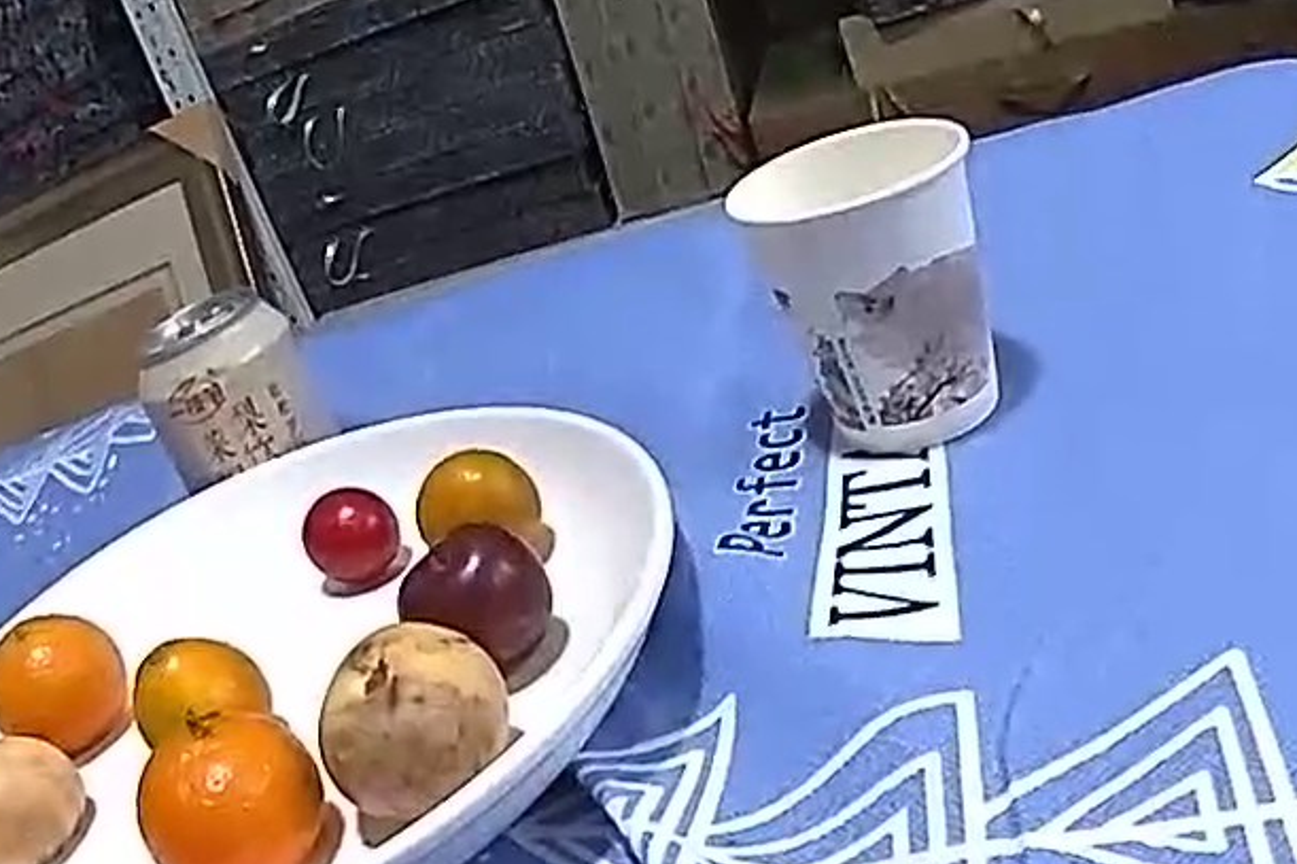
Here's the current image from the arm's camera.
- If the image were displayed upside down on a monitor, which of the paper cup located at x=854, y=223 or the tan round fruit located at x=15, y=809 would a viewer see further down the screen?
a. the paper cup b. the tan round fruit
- a
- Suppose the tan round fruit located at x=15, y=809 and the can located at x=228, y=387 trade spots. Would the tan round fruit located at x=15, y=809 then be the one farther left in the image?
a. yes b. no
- b
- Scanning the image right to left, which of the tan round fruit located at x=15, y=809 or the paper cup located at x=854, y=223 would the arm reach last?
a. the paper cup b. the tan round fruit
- b
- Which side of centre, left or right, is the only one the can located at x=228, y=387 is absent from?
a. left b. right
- b
